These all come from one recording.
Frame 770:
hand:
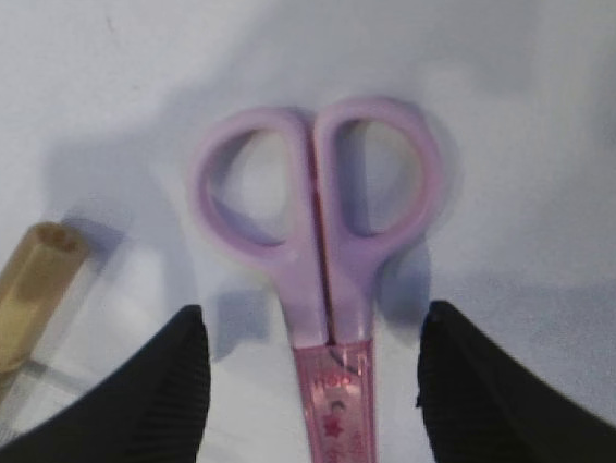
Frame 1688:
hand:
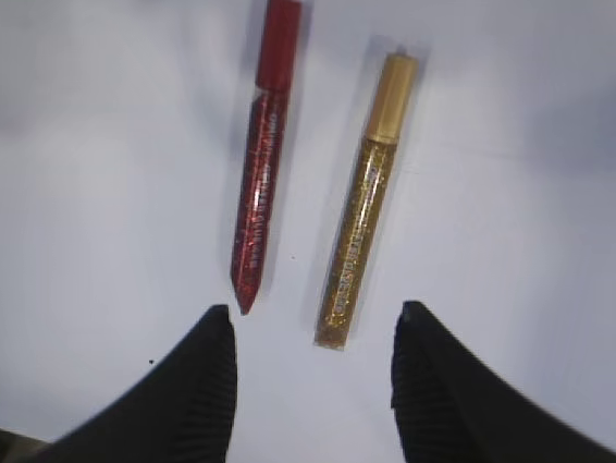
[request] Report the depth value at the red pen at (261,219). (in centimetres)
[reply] 22.0cm from the camera.
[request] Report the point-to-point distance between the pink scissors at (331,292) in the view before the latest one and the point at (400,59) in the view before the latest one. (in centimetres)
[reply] About 5.2cm apart.
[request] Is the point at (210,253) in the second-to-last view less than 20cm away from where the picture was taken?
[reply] yes
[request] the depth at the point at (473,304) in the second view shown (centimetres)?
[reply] I'd say 23.5cm.
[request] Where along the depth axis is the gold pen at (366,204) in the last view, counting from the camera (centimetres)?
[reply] About 21.1cm from the camera.
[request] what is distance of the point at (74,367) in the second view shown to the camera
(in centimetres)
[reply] 27.4cm.
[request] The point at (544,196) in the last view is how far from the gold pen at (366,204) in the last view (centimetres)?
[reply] roughly 7.2cm
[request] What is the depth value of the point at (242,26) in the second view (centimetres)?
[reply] Estimated at 20.4cm.
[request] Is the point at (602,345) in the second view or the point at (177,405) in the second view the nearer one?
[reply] The point at (177,405) in the second view is nearer the lens.
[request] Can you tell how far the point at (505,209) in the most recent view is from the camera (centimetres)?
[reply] Roughly 21.8cm.
